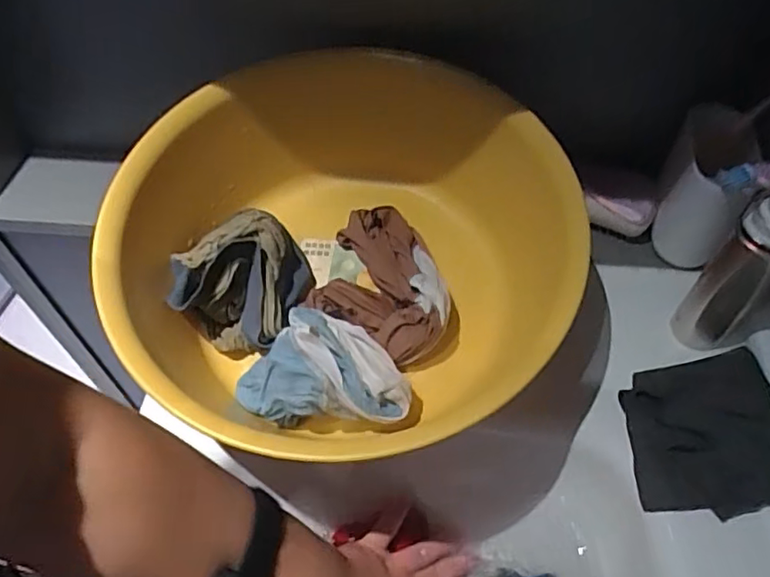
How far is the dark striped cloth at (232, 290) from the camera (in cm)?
46.8
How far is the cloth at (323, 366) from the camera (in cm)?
42.1
